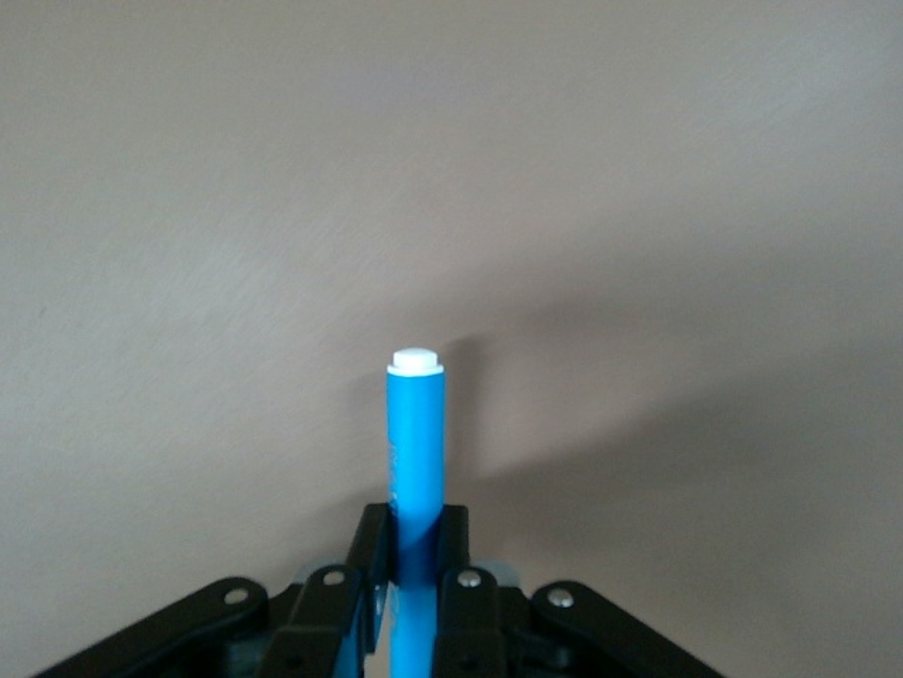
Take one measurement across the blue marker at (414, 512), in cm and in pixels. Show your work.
Actual size ≈ 1.3 cm
Edges: (392, 512), (440, 512)
Size in pixels = 440 − 392 = 48 px
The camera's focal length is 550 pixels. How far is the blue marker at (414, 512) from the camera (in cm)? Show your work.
Distance = focal length × actual size / size in pixels = 550 × 1.3 / 48 = 14.9 cm
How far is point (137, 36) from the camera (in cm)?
17.7
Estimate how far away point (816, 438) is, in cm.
18.1
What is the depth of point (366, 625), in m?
0.124
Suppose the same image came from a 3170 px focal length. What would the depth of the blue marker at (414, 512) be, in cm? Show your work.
Distance = focal length × actual size / size in pixels = 3170 × 1.3 / 48 = 85.9 cm
